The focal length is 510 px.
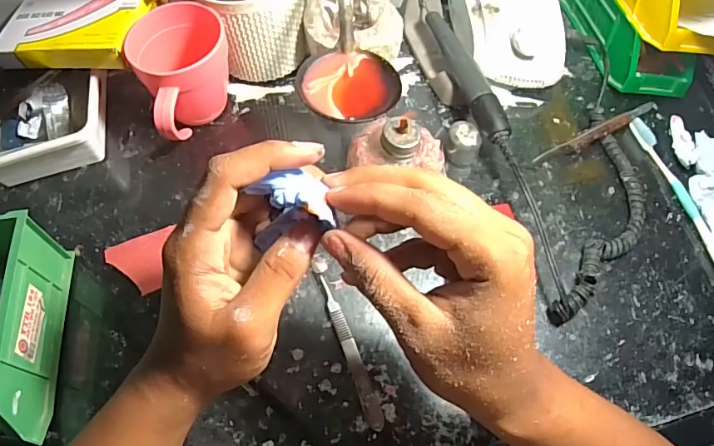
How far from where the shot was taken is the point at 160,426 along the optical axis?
25.2 cm

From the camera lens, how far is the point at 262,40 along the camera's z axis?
42.4cm

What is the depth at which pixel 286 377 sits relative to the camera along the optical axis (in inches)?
14.06

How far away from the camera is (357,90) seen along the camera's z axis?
35.4cm

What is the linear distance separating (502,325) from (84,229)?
1.159 ft

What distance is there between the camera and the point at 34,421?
30.6 centimetres

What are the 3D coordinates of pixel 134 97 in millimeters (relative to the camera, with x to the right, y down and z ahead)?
(-216, -133, 474)

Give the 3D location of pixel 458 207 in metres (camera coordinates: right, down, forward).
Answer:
(0.047, -0.008, 0.233)

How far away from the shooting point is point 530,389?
246 mm

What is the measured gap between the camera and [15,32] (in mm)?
381

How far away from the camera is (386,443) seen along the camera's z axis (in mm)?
341

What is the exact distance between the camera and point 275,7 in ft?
1.301

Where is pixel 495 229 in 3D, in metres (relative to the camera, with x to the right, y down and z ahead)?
(0.063, 0.001, 0.227)
